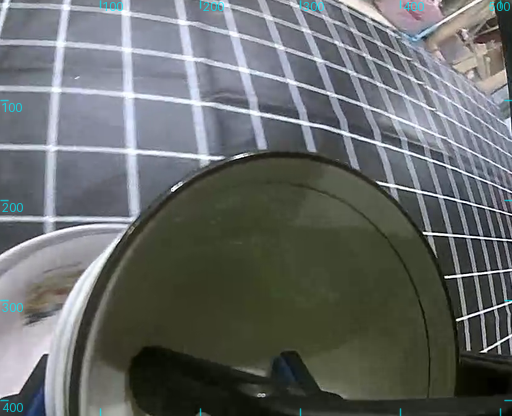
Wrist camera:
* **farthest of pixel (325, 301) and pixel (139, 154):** pixel (139, 154)
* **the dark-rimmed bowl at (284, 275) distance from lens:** 12.3 centimetres
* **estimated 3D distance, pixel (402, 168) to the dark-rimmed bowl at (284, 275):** 27.7 centimetres
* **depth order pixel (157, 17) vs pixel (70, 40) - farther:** pixel (157, 17)
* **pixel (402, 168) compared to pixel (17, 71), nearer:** pixel (17, 71)
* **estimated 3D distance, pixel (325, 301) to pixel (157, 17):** 24.8 centimetres
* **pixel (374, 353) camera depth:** 12.7 centimetres
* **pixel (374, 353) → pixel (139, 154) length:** 16.1 centimetres
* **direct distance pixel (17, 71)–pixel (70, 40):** 4.6 centimetres
